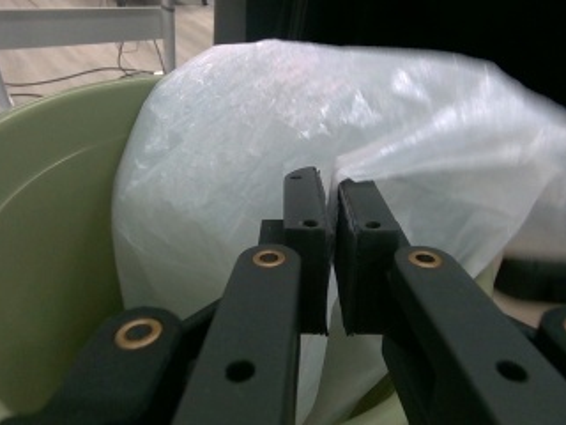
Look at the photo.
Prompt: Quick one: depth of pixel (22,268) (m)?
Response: 0.178

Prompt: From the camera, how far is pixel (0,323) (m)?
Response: 0.160

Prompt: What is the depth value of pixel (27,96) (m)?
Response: 1.757

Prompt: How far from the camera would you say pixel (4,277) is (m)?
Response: 0.167

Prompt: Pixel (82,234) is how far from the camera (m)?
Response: 0.218

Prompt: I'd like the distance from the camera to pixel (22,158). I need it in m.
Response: 0.177

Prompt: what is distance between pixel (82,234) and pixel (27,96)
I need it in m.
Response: 1.924

